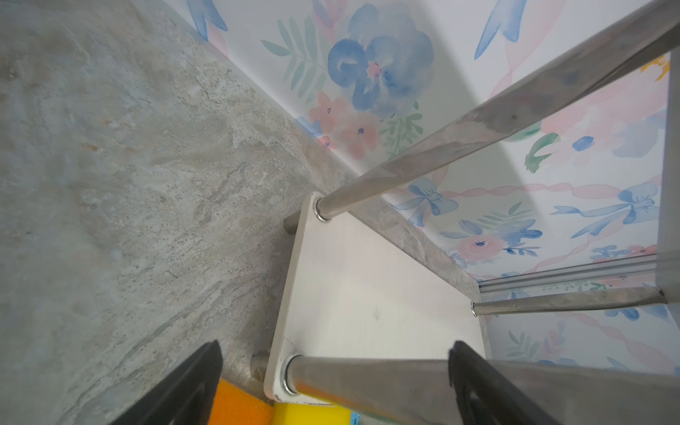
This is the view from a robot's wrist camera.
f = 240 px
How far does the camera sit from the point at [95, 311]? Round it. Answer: approximately 18 cm
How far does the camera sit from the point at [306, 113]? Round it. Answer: approximately 42 cm
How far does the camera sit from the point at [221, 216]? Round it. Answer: approximately 27 cm
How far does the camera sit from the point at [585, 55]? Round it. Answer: approximately 13 cm
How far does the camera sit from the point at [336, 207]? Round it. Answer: approximately 26 cm
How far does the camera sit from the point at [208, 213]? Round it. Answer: approximately 26 cm
